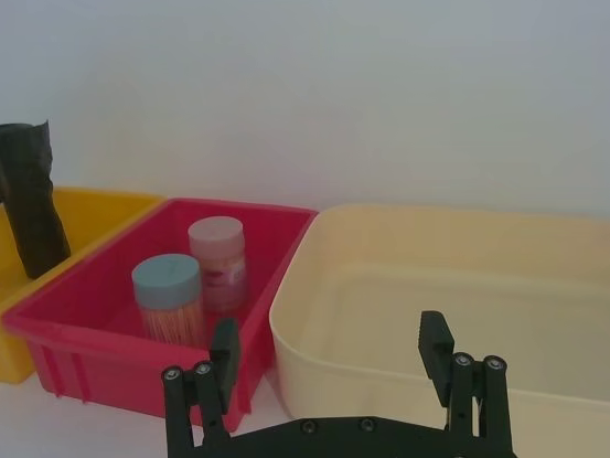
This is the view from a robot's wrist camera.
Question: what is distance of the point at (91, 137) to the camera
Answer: I'd say 58.3 centimeters.

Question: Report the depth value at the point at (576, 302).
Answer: Maybe 43.3 centimeters.

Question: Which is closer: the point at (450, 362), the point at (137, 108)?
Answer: The point at (450, 362) is the nearer one.

